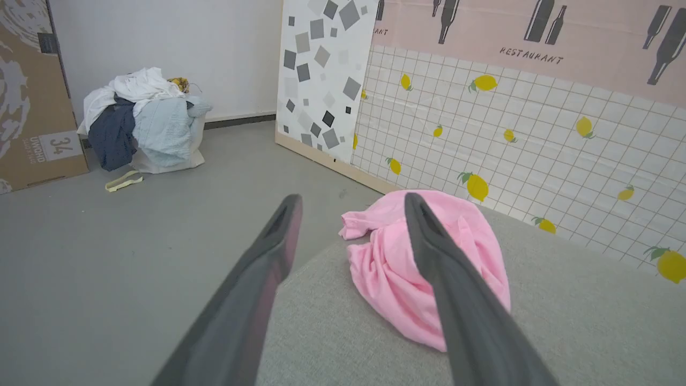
> closer one? point (x=142, y=42) / point (x=285, y=312)
point (x=285, y=312)
> From where this photo was taken, how far away is the pale bag near (x=151, y=168) (inches)? Leave out the unit.
42.1
> How much farther than point (x=120, y=52) is point (x=230, y=95) from the camera (inches)? Leave out the unit.
19.0
